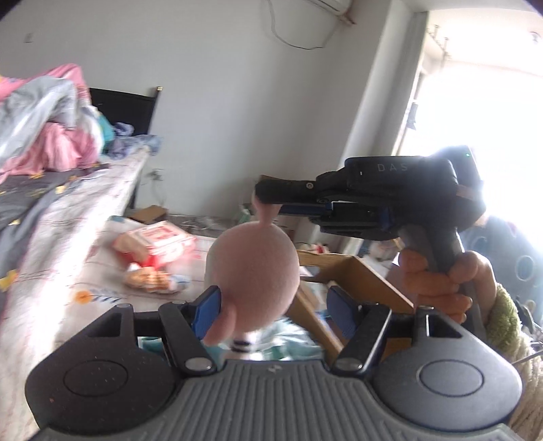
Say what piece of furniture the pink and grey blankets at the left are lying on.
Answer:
A bed
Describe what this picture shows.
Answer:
A hand holds a black device near a rounded pink object in a cluttered bedroom, with blankets on a bed at the left, a brown open box on the right and black gripper parts along the bottom.
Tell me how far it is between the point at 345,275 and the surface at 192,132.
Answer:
1.70 metres
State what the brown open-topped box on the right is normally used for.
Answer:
Holding or storing things
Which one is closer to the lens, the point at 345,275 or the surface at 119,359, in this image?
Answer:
the surface at 119,359
